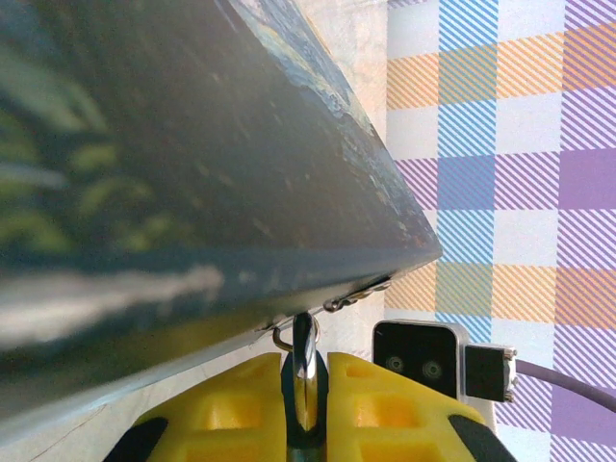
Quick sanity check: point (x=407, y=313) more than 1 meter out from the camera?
No
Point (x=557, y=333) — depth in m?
0.575
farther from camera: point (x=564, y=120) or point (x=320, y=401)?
point (x=564, y=120)
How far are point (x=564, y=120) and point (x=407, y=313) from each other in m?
0.388
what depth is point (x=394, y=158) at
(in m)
0.668
